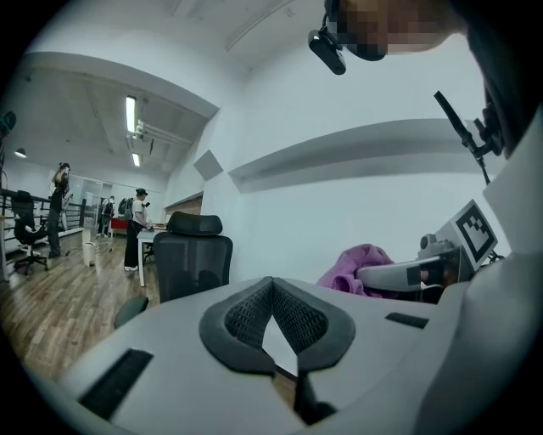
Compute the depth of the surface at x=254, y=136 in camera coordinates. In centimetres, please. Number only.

83.6

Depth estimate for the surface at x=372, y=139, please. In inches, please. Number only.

18.0

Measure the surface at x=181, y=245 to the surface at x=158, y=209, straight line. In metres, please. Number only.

4.760

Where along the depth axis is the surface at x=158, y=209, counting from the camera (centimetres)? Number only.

381.4

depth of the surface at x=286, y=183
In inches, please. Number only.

31.6

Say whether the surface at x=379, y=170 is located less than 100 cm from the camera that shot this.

Yes.

